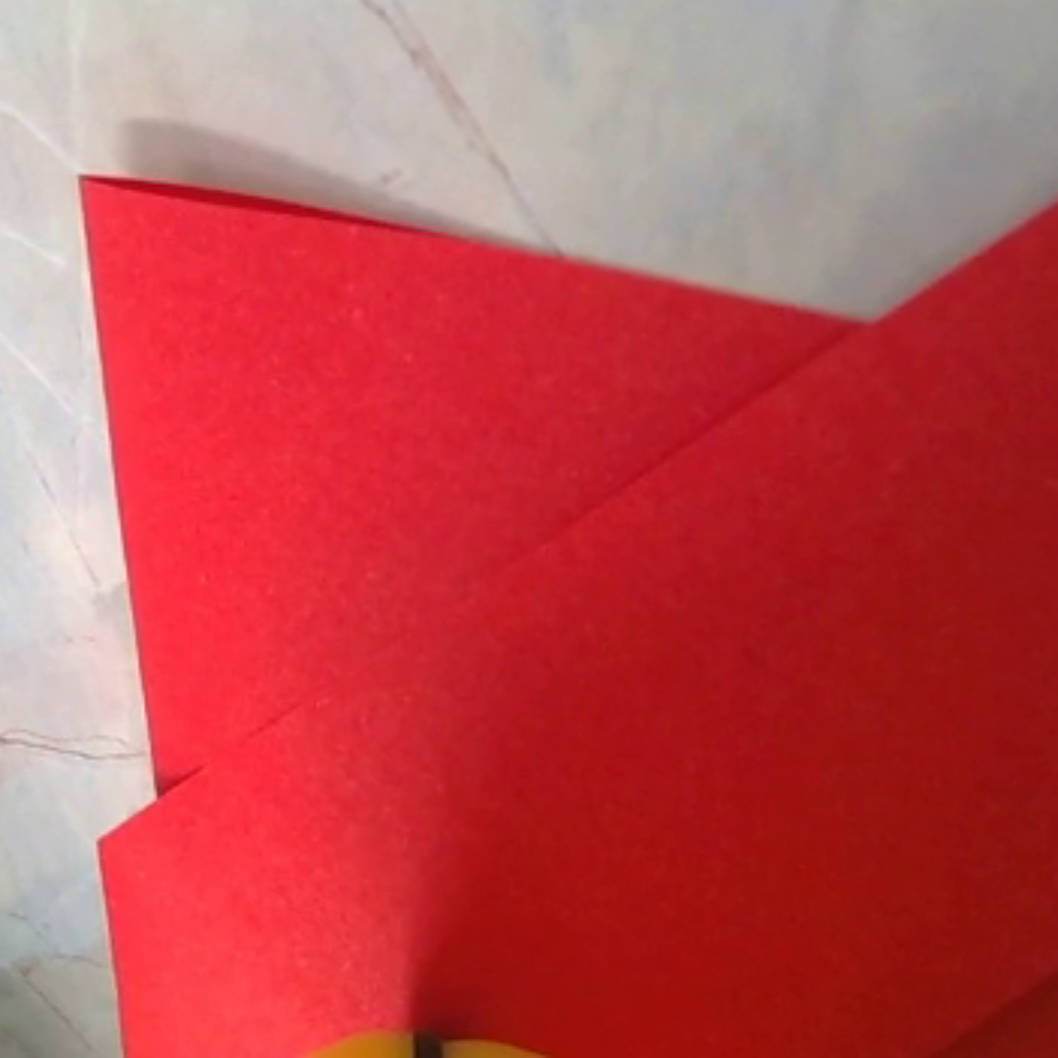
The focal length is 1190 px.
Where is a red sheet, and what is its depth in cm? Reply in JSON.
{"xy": [1008, 619], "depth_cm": 5.1}
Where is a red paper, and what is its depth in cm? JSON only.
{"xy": [363, 414], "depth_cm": 7.0}
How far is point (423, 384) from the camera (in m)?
0.066
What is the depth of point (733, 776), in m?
0.063
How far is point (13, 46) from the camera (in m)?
0.080
